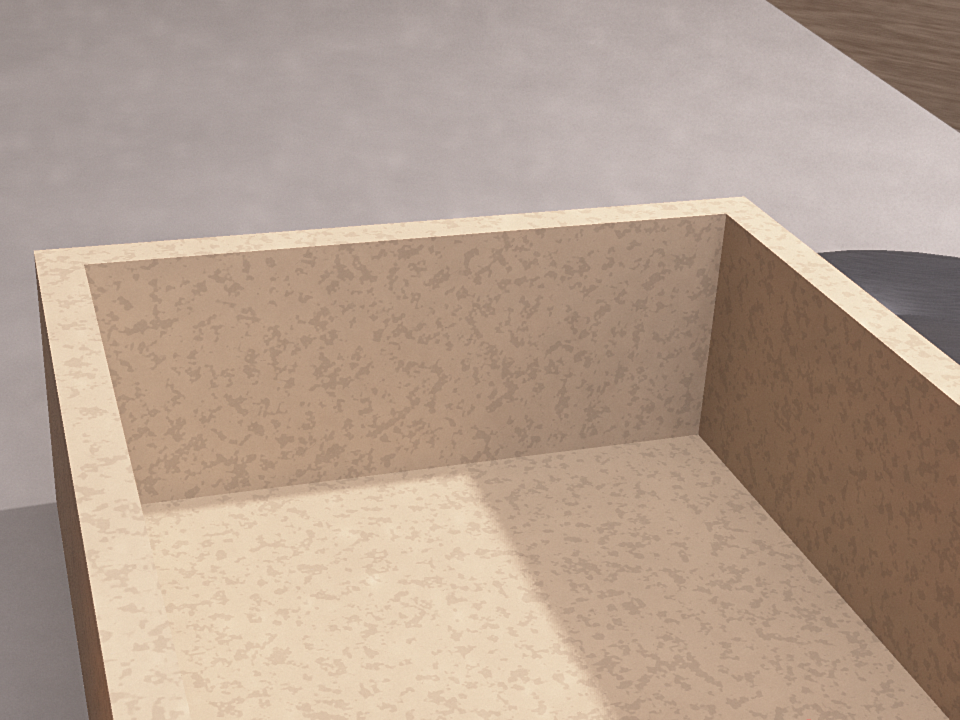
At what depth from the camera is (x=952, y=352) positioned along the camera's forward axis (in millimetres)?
528

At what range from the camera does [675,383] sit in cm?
45.9

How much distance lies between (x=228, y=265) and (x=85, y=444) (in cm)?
10.0

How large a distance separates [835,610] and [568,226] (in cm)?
12.4

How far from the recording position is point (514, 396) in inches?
17.45

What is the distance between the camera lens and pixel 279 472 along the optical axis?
430mm

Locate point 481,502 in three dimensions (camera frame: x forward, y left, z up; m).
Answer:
(0.430, 0.000, -0.040)

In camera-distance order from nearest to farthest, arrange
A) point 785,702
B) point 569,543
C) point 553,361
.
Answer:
1. point 785,702
2. point 569,543
3. point 553,361

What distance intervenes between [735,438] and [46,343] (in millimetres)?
195

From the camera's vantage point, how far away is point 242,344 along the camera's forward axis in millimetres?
409

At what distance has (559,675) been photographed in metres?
0.364

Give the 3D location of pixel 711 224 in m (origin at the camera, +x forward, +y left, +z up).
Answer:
(0.438, -0.066, 0.038)

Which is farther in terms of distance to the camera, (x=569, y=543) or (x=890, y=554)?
(x=569, y=543)

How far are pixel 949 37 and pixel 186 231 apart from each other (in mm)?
3120

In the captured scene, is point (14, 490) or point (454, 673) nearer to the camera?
point (454, 673)

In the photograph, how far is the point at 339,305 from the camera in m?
0.413

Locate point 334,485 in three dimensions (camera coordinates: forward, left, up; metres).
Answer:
(0.435, 0.041, -0.035)

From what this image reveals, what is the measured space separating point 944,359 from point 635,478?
112mm

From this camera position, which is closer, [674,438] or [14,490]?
[14,490]

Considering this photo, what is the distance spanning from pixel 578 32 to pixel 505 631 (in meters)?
0.577

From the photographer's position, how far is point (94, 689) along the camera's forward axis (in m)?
0.297

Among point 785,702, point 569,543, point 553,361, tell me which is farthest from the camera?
point 553,361

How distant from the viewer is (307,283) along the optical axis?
1.335 ft
